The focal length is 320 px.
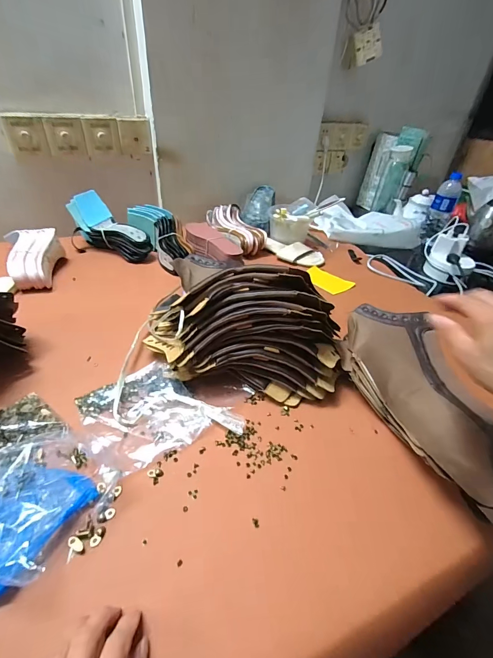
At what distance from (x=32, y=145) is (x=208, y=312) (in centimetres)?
72.1

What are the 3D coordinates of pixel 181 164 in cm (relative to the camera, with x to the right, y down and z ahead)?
(-20.4, -51.8, 100.3)

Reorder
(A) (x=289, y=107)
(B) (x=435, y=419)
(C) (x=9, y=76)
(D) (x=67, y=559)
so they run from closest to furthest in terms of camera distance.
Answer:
(D) (x=67, y=559) < (B) (x=435, y=419) < (C) (x=9, y=76) < (A) (x=289, y=107)

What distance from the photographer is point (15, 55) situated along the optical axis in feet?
2.577

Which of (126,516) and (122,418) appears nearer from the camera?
(126,516)

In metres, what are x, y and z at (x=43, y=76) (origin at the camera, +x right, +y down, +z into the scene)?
(-0.536, -0.666, 0.839)

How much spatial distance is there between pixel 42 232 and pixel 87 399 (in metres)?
0.494

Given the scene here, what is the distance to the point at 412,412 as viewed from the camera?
0.444 m

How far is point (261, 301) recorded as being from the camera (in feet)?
1.470

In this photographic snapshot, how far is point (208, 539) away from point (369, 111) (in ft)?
4.494

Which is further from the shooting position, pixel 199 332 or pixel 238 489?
pixel 199 332

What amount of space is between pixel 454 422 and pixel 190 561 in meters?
0.358

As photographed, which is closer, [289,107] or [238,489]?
[238,489]

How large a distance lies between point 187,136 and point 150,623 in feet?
3.572

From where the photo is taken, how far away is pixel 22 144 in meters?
0.777

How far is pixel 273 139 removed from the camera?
1.125 m

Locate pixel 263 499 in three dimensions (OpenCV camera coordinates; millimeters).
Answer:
(20, 198, 371)

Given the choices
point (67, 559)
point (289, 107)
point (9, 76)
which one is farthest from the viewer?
point (289, 107)

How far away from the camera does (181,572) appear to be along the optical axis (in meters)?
0.310

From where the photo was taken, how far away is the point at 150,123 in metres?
0.864

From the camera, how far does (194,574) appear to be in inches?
12.25

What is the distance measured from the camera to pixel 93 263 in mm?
774

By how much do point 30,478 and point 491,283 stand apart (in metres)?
1.135
